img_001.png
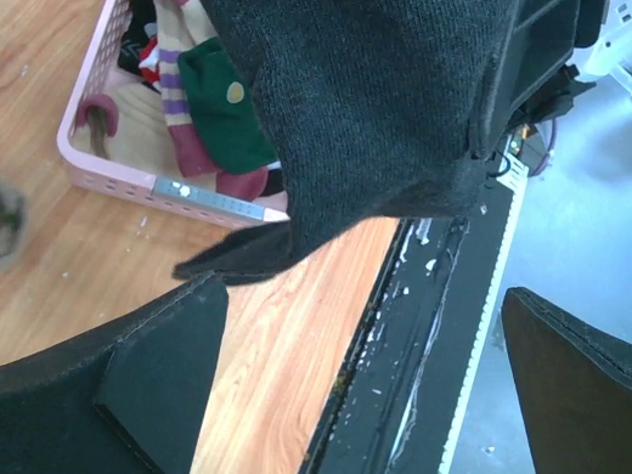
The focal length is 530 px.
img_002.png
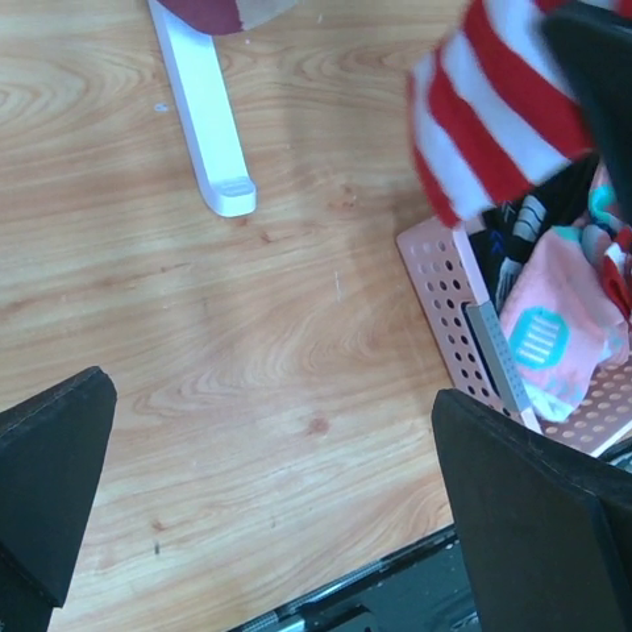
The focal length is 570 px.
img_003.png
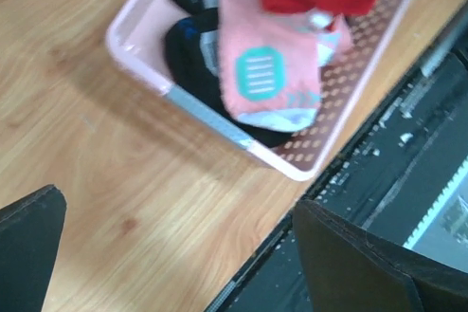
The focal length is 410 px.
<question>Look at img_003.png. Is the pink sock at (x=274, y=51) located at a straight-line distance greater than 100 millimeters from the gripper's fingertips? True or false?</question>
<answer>True</answer>
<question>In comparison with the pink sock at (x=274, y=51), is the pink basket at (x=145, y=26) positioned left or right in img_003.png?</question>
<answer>Left</answer>
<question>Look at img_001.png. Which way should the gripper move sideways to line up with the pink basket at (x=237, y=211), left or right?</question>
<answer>Left</answer>
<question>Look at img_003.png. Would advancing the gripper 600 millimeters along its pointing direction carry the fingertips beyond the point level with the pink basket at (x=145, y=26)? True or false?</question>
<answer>True</answer>
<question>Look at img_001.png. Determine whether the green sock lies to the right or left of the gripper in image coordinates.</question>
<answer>Left</answer>
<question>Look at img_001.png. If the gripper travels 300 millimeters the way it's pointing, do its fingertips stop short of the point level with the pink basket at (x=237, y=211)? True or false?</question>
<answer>False</answer>
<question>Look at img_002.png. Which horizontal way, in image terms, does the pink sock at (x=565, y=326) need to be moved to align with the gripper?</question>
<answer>Left</answer>
